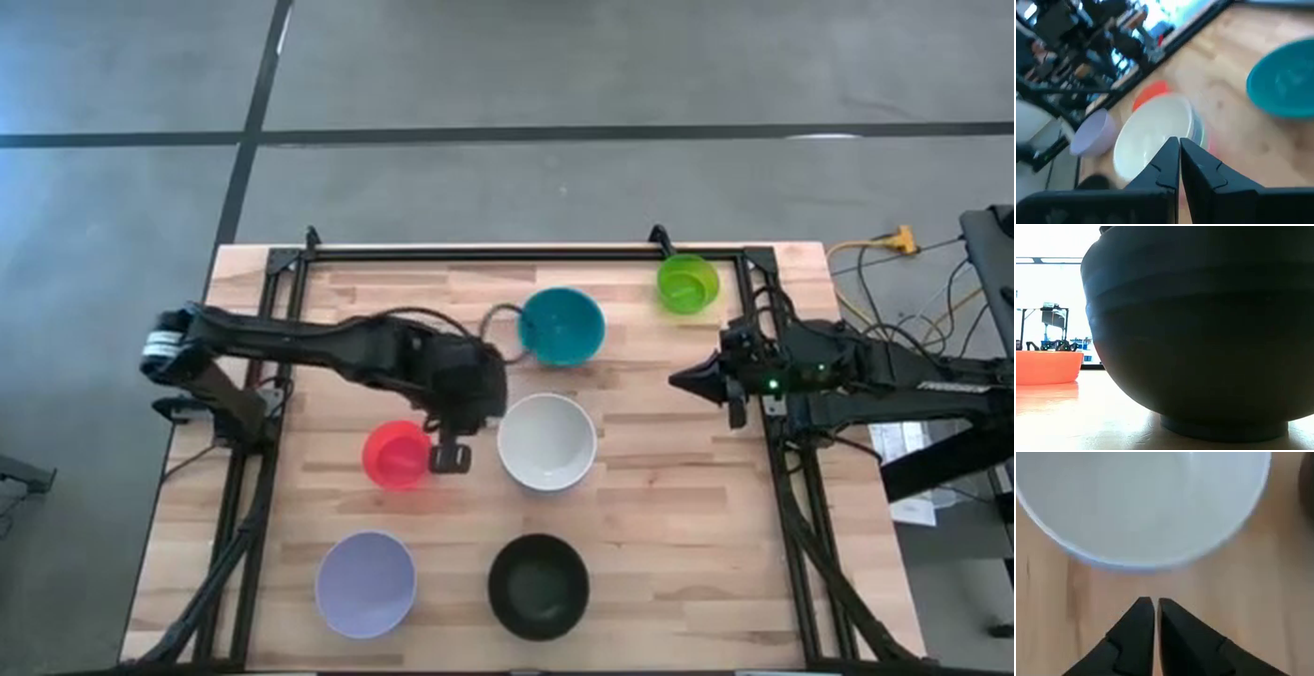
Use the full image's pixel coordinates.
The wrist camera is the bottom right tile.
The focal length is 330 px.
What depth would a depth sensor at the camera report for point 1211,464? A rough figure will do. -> From where the picture was taken, point 1211,464 is about 9 inches away.
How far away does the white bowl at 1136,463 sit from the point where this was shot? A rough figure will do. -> In camera coordinates, the white bowl at 1136,463 has a depth of 10 inches.
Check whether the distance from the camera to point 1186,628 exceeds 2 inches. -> yes
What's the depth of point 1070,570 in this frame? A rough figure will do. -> Point 1070,570 has a depth from the camera of 11 inches.
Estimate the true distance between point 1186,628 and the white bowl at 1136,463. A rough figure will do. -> Measured point to point, point 1186,628 and the white bowl at 1136,463 are 8 inches apart.
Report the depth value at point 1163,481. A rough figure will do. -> From where the picture was taken, point 1163,481 is about 10 inches away.
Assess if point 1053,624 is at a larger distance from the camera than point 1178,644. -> yes
